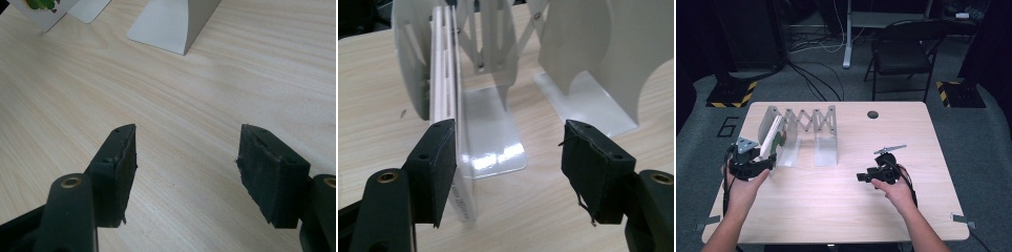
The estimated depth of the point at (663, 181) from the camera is 2.8 inches.
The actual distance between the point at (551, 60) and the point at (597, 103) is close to 3.4 inches.
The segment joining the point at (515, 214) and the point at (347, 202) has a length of 7.1 inches.
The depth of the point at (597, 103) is 12.6 inches.
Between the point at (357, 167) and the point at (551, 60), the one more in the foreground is the point at (357, 167).
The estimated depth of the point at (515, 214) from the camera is 9.1 inches.
